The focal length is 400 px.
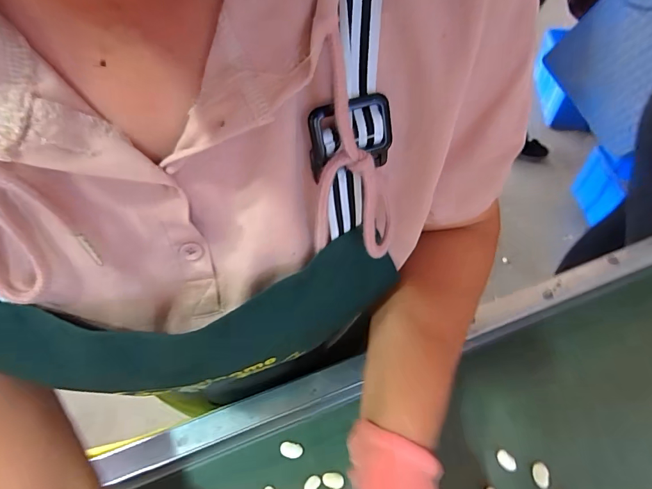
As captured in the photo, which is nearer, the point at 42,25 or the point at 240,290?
the point at 42,25

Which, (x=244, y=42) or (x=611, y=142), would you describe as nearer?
(x=244, y=42)

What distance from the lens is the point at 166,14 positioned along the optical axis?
158 millimetres

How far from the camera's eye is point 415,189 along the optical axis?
22.3 cm

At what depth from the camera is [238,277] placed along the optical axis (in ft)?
0.72

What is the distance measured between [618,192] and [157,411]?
5.387 feet

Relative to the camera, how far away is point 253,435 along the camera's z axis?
1.284 feet

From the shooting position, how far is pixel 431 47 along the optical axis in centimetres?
17.6

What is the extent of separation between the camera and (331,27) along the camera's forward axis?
15.3 centimetres

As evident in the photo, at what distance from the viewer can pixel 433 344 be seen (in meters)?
0.28

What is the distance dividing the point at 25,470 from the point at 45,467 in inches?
0.49

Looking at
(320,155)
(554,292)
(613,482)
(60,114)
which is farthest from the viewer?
(554,292)

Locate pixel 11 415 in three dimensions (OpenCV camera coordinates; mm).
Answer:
(-221, 120, 278)

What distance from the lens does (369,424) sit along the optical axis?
0.25 m

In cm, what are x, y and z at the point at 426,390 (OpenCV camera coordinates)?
(6.7, 9.8, 26.5)

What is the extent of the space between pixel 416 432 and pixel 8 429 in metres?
0.28

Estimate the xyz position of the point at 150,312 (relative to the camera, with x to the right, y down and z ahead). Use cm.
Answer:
(-9.5, 3.7, 21.4)

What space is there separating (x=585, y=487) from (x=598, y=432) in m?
0.05

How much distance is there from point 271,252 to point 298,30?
4.04 inches

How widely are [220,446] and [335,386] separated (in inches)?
4.93

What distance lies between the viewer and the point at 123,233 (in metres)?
0.19

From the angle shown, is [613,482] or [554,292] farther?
[554,292]

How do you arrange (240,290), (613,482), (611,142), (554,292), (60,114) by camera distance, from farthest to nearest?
(611,142)
(554,292)
(613,482)
(240,290)
(60,114)
